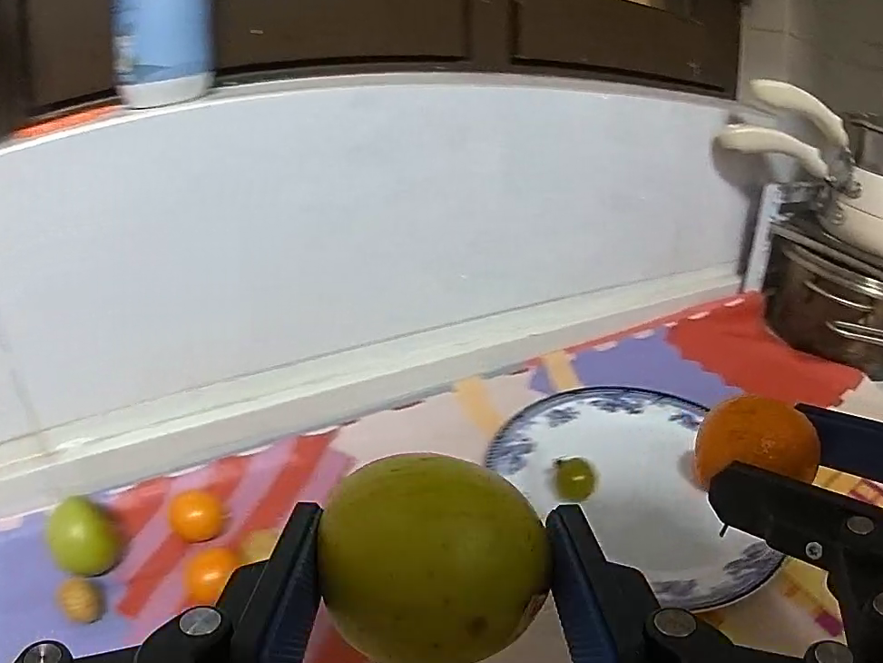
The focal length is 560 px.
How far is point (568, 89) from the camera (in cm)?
37.6
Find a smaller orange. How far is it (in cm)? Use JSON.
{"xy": [198, 513], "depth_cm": 30.2}
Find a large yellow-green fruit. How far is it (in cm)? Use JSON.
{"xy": [430, 550], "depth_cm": 9.2}
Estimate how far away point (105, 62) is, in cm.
27.4
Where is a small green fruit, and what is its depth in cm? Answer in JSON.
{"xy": [82, 538], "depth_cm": 26.2}
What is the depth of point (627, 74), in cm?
47.1
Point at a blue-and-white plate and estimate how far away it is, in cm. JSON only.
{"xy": [652, 521], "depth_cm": 32.5}
